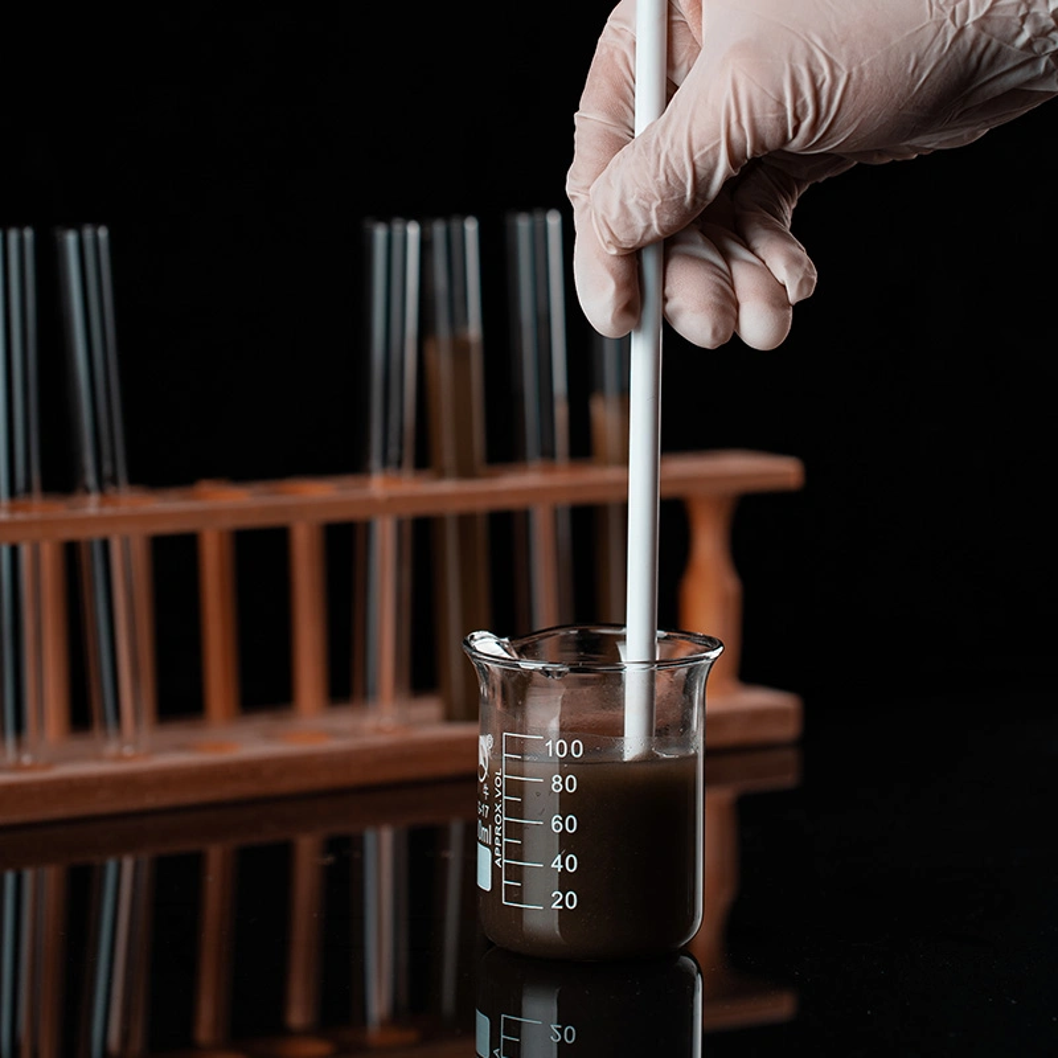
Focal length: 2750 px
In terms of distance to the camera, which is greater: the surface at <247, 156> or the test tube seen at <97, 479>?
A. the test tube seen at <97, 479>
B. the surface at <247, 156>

B

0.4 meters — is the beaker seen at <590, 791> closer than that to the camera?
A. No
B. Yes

A

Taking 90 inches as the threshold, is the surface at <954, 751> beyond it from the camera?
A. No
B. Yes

A

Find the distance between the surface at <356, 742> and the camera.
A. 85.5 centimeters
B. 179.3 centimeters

A

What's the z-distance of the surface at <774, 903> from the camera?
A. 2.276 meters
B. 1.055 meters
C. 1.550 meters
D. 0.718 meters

D

